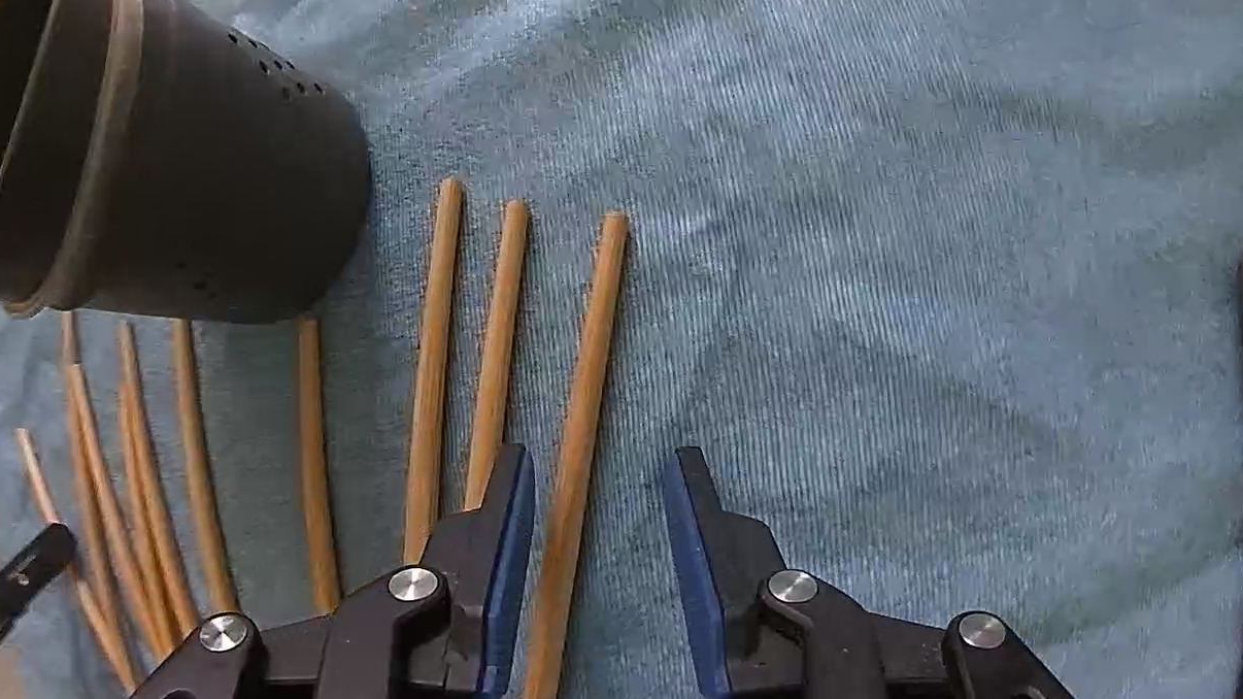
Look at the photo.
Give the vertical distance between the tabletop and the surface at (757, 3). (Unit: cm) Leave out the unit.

0.0

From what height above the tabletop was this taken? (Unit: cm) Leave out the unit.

12.8

